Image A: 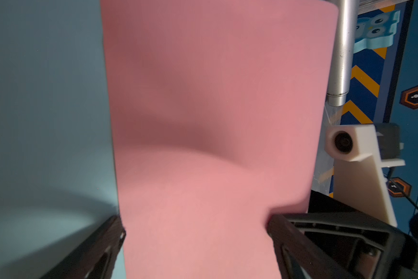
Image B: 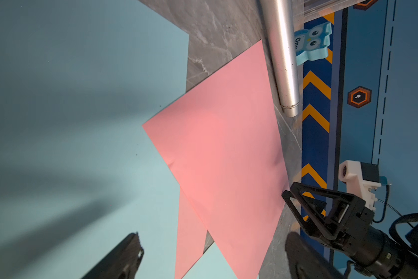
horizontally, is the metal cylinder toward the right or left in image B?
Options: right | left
right

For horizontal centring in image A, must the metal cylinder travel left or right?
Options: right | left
left

